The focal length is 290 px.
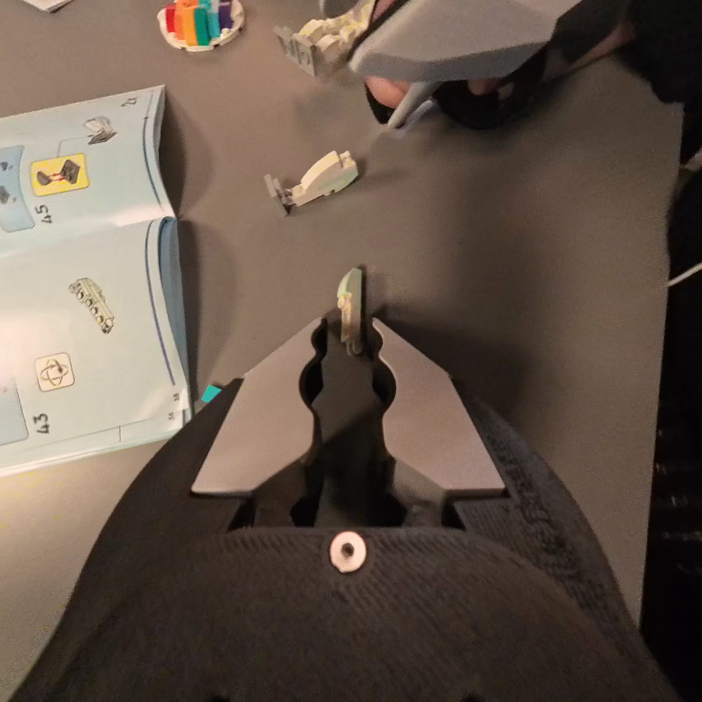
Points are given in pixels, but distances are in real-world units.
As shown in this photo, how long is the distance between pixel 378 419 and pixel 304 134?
7.45 inches

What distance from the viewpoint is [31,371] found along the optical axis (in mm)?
139

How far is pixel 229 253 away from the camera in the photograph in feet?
0.561

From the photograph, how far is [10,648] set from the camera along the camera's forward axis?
11.9cm

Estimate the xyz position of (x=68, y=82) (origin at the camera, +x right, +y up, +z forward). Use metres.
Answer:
(-0.207, 0.197, 0.216)

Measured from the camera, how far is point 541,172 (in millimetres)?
180

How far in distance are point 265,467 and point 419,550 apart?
0.120 feet

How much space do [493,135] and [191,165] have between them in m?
0.196

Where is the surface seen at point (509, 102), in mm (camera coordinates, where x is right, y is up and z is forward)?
(62, 98, 116)

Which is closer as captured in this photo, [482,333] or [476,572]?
[476,572]

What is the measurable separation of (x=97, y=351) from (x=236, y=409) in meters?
0.106

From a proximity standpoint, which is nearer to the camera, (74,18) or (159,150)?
(159,150)

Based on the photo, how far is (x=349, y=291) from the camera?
150 millimetres

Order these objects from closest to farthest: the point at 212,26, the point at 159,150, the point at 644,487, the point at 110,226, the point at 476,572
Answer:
1. the point at 476,572
2. the point at 644,487
3. the point at 110,226
4. the point at 159,150
5. the point at 212,26

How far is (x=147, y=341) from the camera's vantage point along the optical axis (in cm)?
14.1

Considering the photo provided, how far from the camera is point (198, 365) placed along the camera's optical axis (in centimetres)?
15.2

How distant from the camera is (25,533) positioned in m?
0.131

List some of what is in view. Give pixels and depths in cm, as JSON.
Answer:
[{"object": "rainbow-coloured build", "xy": [201, 22], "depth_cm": 21.5}, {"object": "open instruction booklet", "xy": [95, 265], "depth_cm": 14.7}, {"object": "grey table", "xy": [494, 265], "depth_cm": 16.3}]
